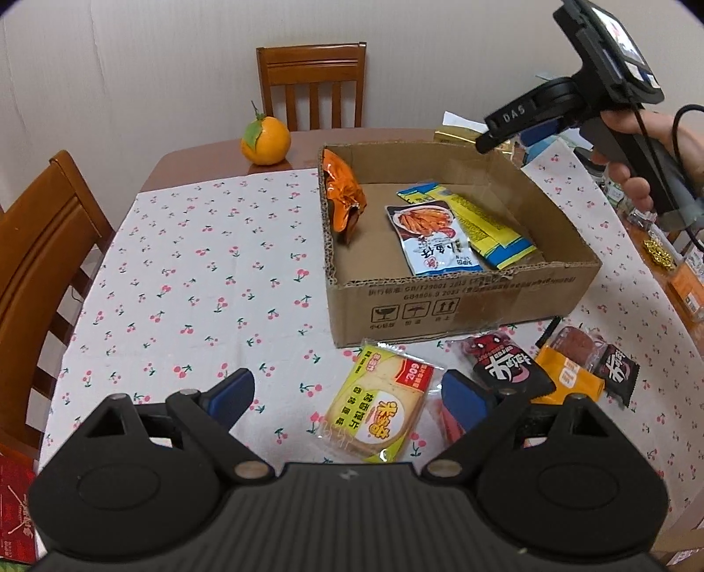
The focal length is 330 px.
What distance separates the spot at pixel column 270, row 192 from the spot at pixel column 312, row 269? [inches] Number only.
6.5
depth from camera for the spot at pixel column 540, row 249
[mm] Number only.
332
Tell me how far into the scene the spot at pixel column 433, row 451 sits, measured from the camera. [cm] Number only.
21.2
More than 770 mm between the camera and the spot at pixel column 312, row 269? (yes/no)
No
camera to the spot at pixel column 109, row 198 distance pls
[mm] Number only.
1187
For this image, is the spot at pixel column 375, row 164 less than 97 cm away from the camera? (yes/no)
Yes
